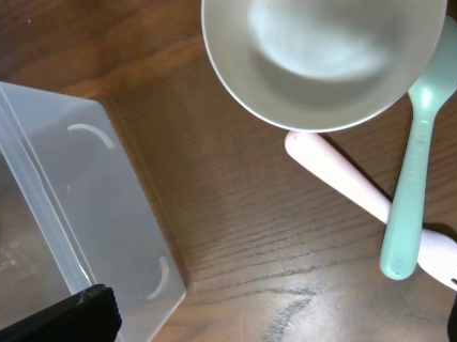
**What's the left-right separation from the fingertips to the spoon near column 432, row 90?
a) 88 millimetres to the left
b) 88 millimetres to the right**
b)

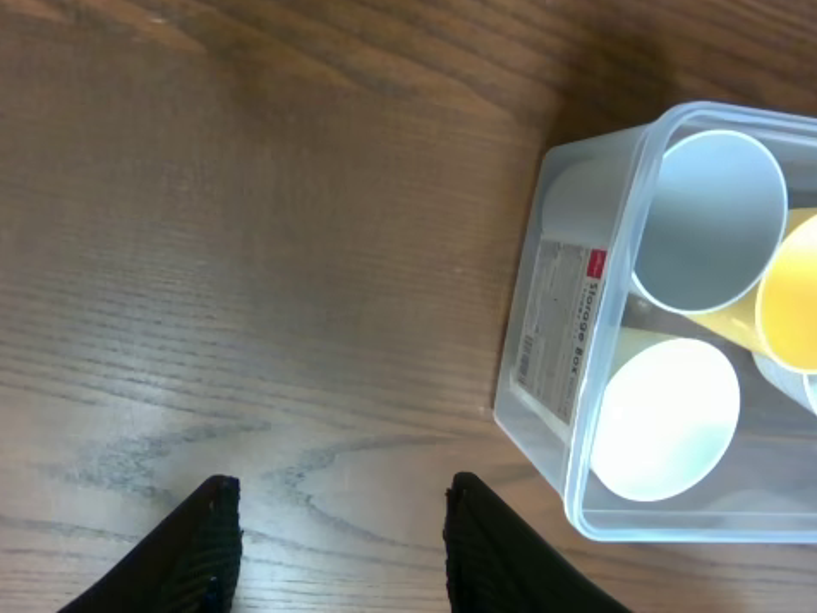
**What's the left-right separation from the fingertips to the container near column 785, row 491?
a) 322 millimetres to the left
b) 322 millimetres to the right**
b)

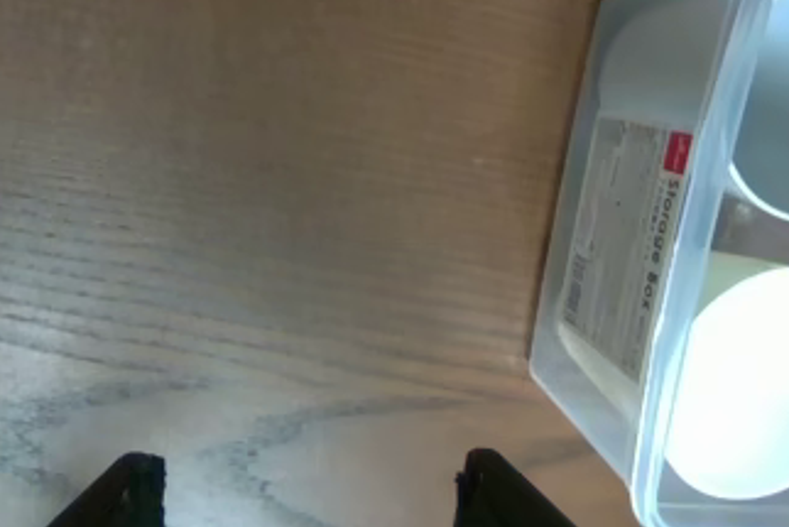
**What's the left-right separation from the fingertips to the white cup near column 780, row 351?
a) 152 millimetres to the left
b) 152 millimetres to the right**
b)

